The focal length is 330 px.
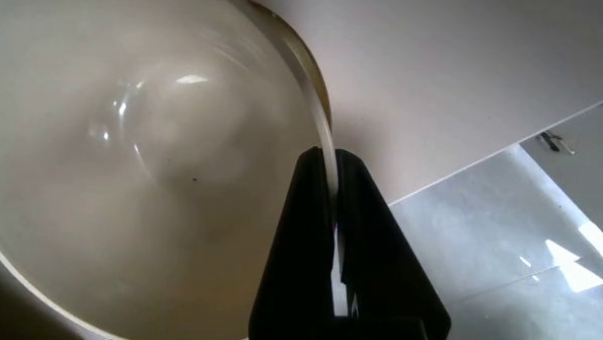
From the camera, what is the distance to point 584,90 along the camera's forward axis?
128 mm

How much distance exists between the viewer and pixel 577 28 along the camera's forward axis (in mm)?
126

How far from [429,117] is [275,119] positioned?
71mm

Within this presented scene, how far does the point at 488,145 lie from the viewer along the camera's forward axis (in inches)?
5.60

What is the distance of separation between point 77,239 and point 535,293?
56.1 centimetres

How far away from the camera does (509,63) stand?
13.7 centimetres

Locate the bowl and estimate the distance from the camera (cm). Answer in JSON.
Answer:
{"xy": [134, 170], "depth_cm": 17.3}

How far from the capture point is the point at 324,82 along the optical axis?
17.1 cm

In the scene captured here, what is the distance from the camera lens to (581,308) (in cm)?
45.0

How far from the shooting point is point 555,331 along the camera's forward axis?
1.523 feet

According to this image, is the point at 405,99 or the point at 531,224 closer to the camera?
the point at 405,99

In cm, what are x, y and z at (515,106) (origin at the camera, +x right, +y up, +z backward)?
(9.0, 2.7, -13.7)

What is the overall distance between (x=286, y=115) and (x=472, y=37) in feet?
0.289

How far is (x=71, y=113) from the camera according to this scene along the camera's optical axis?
6.14 inches

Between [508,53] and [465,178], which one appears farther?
[465,178]

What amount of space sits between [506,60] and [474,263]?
442 mm

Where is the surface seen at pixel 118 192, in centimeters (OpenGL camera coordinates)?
(-9.3, -1.1, -16.9)
